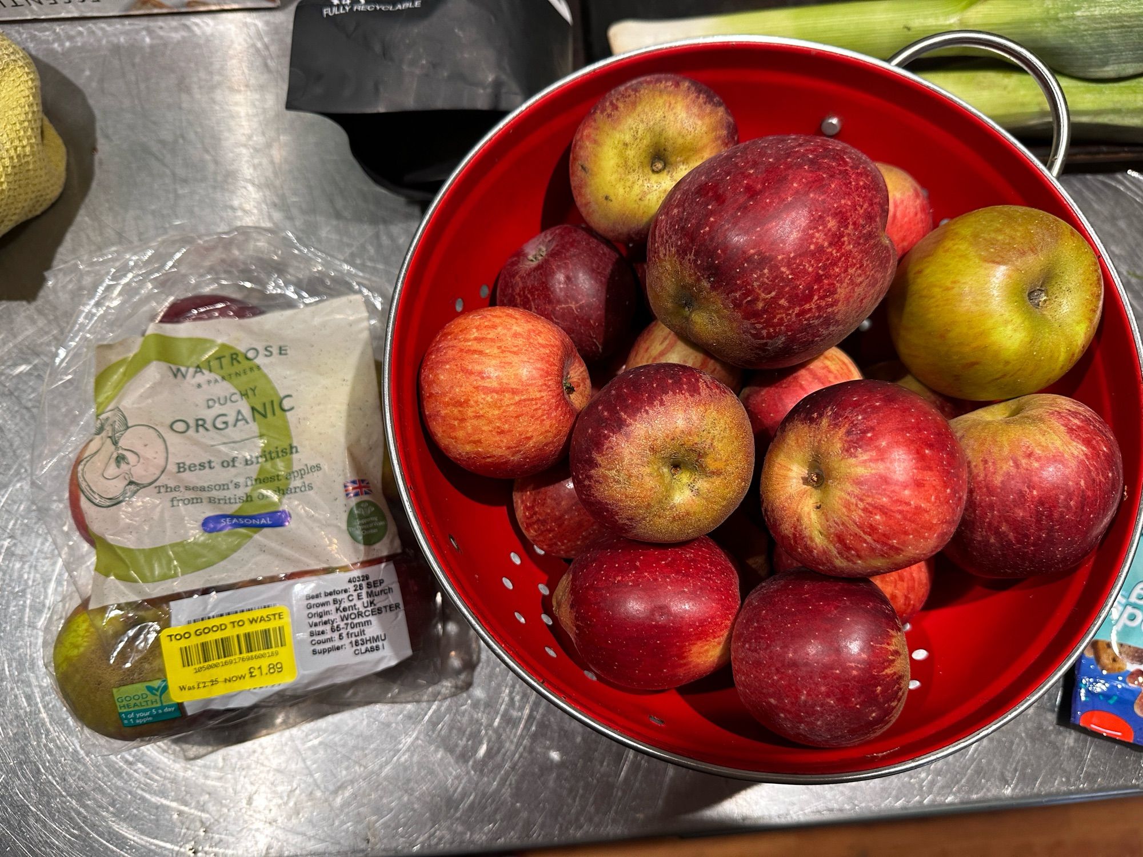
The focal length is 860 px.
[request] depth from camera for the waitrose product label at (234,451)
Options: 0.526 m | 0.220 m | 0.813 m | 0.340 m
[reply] 0.340 m
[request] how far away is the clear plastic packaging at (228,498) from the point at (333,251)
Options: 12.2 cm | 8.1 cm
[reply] 12.2 cm
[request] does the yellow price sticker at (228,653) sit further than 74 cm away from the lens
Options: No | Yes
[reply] No
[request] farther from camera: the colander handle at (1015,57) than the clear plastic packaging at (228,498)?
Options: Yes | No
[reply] No
